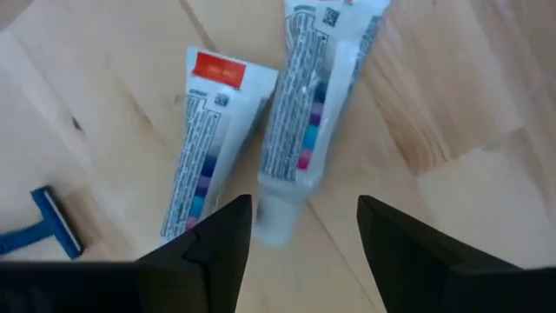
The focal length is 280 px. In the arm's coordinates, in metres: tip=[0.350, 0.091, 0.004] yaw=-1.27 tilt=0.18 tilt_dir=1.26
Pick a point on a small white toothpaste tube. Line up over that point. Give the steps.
Small white toothpaste tube: pixel (331, 26)
Where the gripper would land: (306, 205)
Gap right in the picture: about 0.007 m
Gap up in the picture: about 0.065 m
Picture right, in the arm's axes = (cos(yaw), sin(yaw)) = (cos(-1.27), sin(-1.27)) = (0.296, -0.955)
Picture up, in the arm's axes = (-sin(yaw), cos(yaw)) = (0.955, 0.296)
Move = gap right * picture right + gap up * picture up = 0.007 * (0.296, -0.955) + 0.065 * (0.955, 0.296) = (0.064, 0.013) m
Target = tip + move = (0.350, 0.091) + (0.064, 0.013) = (0.414, 0.104) m
Length of the move = sqrt(0.064^2 + 0.013^2) = 0.065 m
Lined up already (within 0.02 m)? 0.065 >= 0.02, so no
